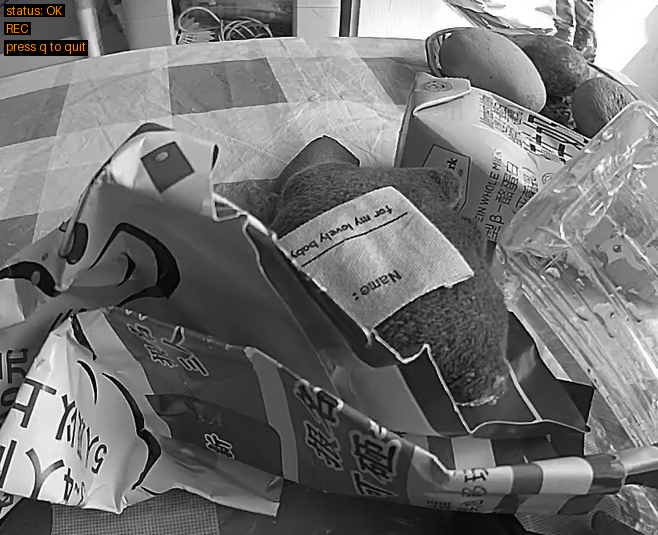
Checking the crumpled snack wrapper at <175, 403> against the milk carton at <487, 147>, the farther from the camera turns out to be the milk carton.
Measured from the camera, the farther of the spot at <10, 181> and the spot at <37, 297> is the spot at <10, 181>.
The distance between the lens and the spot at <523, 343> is 3.9 inches.
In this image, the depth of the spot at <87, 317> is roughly 3.2 inches.
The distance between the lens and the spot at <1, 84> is 9.5 inches.
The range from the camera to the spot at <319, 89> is 9.7 inches.
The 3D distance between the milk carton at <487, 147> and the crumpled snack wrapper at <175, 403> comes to 4.7 inches.
